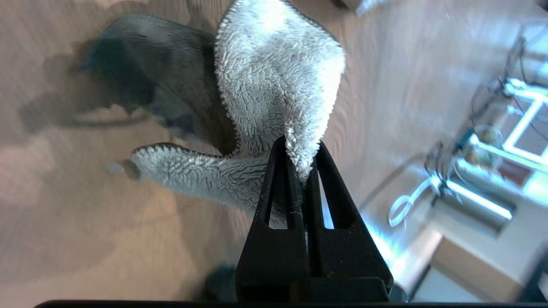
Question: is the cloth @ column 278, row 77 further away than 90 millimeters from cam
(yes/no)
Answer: yes

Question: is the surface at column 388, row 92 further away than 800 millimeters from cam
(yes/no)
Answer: no

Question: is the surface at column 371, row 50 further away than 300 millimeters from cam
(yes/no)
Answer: yes

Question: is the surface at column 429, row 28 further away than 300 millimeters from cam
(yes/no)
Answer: yes

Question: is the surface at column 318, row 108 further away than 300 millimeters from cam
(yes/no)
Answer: no

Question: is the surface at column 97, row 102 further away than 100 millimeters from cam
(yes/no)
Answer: yes

